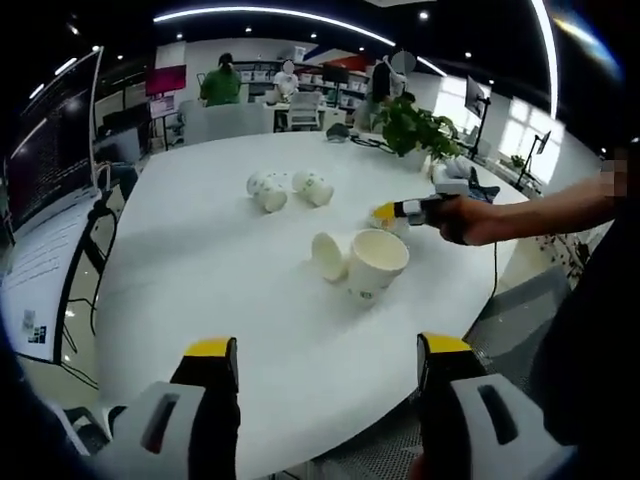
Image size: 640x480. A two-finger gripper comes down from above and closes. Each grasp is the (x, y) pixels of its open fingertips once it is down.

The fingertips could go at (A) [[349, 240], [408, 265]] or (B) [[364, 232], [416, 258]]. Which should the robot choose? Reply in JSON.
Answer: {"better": "A", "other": "slips"}

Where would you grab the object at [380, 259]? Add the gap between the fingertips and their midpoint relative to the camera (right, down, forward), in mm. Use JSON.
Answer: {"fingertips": [[343, 252], [405, 277]], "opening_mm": 90, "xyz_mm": [65, 33, 274]}

